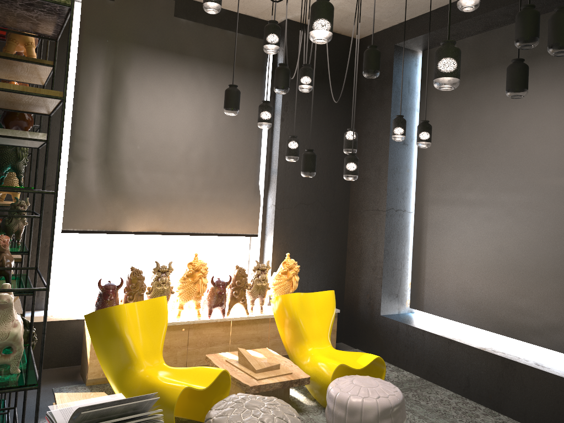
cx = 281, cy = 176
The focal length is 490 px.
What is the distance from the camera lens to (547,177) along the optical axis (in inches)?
178

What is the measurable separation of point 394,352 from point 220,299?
2086mm

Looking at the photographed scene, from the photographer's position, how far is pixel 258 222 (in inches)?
231

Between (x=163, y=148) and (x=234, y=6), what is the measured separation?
1834 millimetres

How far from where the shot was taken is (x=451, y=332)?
5.06 meters

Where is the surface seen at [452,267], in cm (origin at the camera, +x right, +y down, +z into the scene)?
(188, 100, 536)

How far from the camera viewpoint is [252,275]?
5.20 metres

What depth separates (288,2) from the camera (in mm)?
5379

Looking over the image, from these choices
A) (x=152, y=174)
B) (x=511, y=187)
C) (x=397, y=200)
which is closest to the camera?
(x=511, y=187)

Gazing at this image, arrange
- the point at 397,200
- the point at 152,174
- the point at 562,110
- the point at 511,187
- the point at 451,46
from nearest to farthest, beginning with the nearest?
the point at 451,46, the point at 562,110, the point at 511,187, the point at 152,174, the point at 397,200

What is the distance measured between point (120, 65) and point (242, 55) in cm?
145

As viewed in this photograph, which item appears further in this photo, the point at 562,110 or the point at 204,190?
the point at 204,190

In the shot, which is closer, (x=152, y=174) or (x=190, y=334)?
(x=190, y=334)

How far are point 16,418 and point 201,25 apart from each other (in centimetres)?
430

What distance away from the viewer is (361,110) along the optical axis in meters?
6.26

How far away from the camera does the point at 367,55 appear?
352 cm

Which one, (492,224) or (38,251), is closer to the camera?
(38,251)

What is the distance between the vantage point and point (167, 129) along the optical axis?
5312mm

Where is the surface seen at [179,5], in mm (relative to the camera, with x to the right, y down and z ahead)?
(-1132, -1888, 5396)

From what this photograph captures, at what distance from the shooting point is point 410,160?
5931 millimetres

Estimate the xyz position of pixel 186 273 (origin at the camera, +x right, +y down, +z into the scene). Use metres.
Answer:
(-0.93, 0.94, 4.72)

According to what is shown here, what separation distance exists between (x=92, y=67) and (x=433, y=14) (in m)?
3.65

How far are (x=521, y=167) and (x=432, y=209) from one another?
1.18 meters
